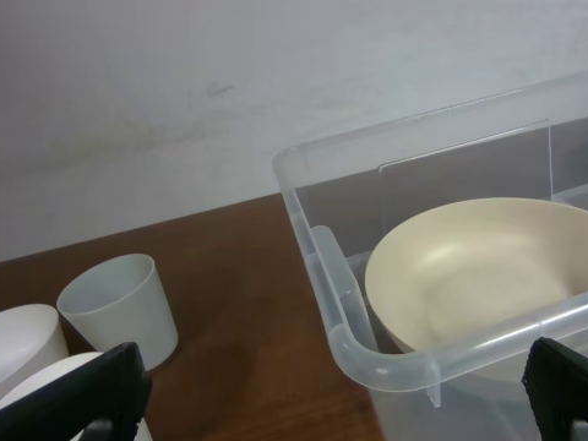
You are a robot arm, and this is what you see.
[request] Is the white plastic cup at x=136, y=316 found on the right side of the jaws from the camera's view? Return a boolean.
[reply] false
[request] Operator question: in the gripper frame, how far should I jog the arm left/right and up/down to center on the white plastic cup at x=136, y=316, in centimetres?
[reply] 16.0 cm left, 13.1 cm down
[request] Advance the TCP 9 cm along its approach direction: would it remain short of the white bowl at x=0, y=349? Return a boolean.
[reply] true
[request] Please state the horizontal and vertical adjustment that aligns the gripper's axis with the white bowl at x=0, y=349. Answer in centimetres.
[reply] 31.8 cm left, 19.7 cm down
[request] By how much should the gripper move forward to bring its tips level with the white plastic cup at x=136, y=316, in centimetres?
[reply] 17.4 cm
